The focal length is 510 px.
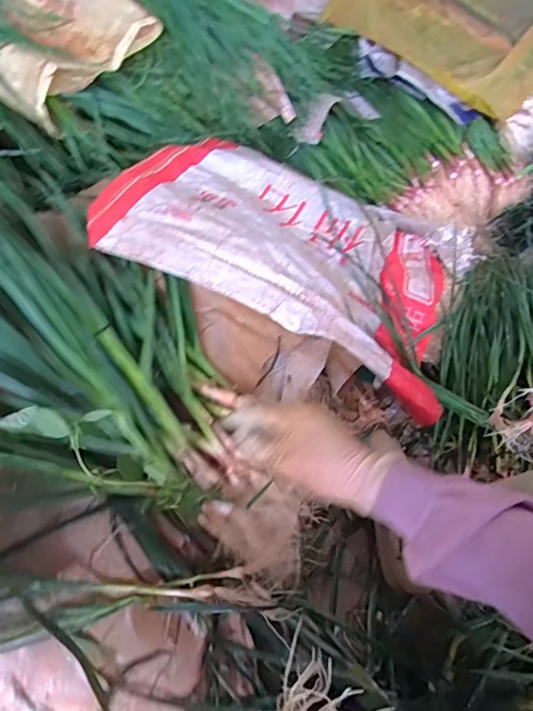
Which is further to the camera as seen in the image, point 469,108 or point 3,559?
point 469,108

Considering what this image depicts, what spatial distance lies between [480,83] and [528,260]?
1.499ft

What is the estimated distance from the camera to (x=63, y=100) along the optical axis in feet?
3.37

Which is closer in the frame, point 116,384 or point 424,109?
point 116,384

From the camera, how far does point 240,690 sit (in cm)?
61.0

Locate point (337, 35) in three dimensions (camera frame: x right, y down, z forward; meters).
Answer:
(0.183, -0.818, 1.298)

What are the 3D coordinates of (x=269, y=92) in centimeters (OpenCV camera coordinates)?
(0.6, -58.8, 113.4)

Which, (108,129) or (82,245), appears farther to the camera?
(108,129)

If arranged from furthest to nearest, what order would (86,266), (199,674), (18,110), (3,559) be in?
(18,110)
(86,266)
(199,674)
(3,559)

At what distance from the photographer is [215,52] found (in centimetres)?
108.6

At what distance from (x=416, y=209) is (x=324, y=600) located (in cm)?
77.2

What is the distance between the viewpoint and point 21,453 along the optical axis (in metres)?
0.49

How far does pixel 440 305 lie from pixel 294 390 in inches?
15.12

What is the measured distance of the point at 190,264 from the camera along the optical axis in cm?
64.2

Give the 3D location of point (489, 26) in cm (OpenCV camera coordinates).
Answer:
(52.3, -77.1, 119.0)

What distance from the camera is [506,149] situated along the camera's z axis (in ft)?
3.92

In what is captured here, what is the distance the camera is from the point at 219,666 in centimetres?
59.6

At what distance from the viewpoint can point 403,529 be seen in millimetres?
395

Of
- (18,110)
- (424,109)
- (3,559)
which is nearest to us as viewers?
(3,559)

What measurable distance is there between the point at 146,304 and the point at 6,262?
0.557 feet

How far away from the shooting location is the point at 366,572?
72.1cm

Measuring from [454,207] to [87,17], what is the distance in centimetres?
88.2

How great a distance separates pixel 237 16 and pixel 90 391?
0.96 metres
